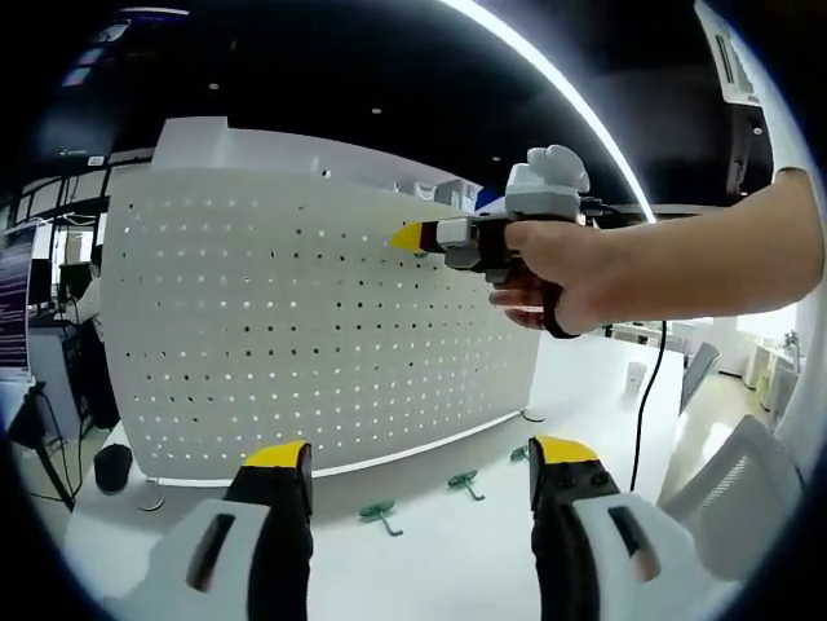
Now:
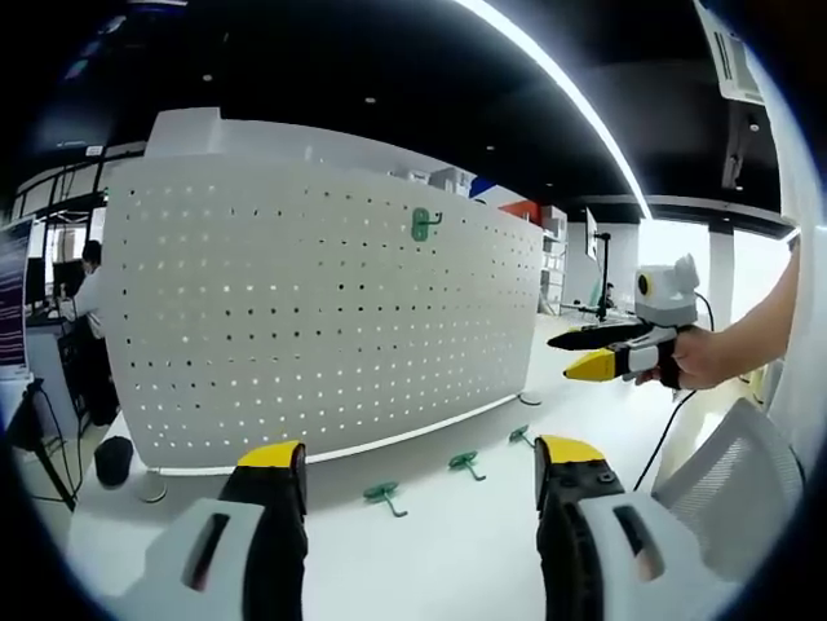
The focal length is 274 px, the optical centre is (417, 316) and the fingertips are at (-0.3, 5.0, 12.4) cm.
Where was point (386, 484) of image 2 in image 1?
[382, 503]
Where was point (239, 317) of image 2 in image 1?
[240, 333]
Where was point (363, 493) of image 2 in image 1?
[359, 512]
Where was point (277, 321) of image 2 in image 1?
[278, 338]
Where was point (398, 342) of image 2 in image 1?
[398, 360]
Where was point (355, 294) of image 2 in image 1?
[357, 311]
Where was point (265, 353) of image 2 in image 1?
[266, 370]
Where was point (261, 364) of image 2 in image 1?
[261, 380]
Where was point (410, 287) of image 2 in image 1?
[412, 304]
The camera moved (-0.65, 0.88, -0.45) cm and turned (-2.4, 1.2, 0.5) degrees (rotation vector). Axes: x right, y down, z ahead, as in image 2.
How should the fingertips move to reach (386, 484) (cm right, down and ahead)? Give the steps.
Match in image 1: (382, 503)
Lens distortion: too large to triangulate
Estimated depth ≈ 27.4 cm
Right of the camera ≈ -3.6 cm
Down from the camera ≈ 19.5 cm
From the fingertips = (right, down, depth) - fingertips = (-3.6, 19.5, 27.4) - (-0.3, 5.0, 12.4) = (-3.3, 14.5, 15.0) cm
Between the fingers? no
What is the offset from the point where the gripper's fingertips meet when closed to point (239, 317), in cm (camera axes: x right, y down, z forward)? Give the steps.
Match in image 1: (240, 333)
Lens distortion: too large to triangulate
Estimated depth ≈ 24.1 cm
Right of the camera ≈ -18.4 cm
Down from the camera ≈ 0.2 cm
From the fingertips = (right, down, depth) - fingertips = (-18.4, 0.2, 24.1) - (-0.3, 5.0, 12.4) = (-18.1, -4.8, 11.7) cm
Between the fingers? no
